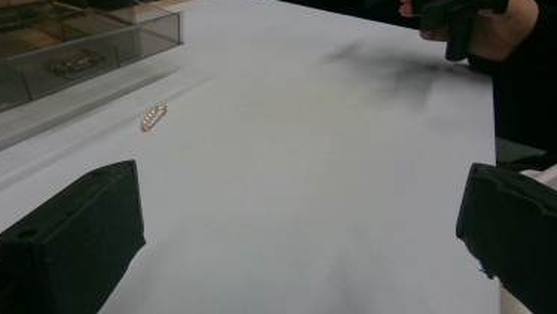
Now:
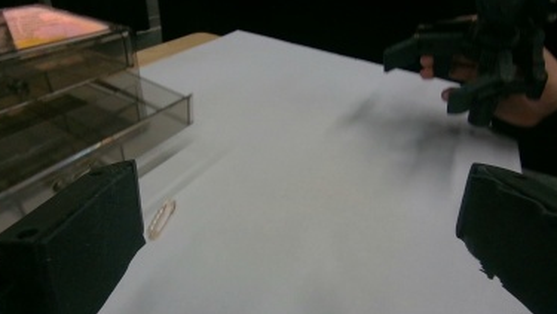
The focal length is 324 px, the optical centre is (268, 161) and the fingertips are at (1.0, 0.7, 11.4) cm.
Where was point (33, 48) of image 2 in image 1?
out of view
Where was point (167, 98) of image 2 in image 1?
[157, 13]
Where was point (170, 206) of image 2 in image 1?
[161, 110]
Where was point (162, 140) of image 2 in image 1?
[154, 52]
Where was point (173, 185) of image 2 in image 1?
[164, 96]
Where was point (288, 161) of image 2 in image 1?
[274, 84]
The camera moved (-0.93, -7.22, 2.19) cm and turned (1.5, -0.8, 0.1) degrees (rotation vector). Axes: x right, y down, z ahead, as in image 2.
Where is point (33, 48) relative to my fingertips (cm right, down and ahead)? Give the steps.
In image 1: out of view, so can't triangulate
Depth ≈ 22.4 cm
Right of the camera ≈ -16.5 cm
Down from the camera ≈ -7.9 cm
Offset = (right, down, depth) - fingertips = (-16.5, -7.9, 22.4) - (1.0, 0.7, 11.4) = (-17.5, -8.6, 11.0) cm
Would the fingertips close on that exact spot? no
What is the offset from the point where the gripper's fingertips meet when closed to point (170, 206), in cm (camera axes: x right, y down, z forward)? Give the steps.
In image 1: (161, 110)
Lens distortion: small
With the camera's turn undone = (161, 110) rotated by (-1.5, 0.8, -0.1) degrees = (166, 119)
Disparity in y = 119 - 206 = -87 px
Pixels from centre = 119 - 161 = -42 px
Depth = (focal length · move down - pixels from centre · move ahead) / disparity = (324 · (-7.22) - (-42) · 2.19) / (-87) = (-2339.28 - (-91.98)) / (-87) = -2247.3 / (-87) = 25.8 cm
Right of the camera = (x - centre x) · depth / focal length = (170 - 268) · 25.8 / 324 = -7.8 cm
Down from the camera = (y - centre y) · depth / focal length = (206 - 161) · 25.8 / 324 = 3.6 cm
Offset = (right, down, depth) - fingertips = (-7.8, 3.6, 25.8) - (1.0, 0.7, 11.4) = (-8.8, 2.9, 14.4) cm
Would the fingertips close on that exact spot? no
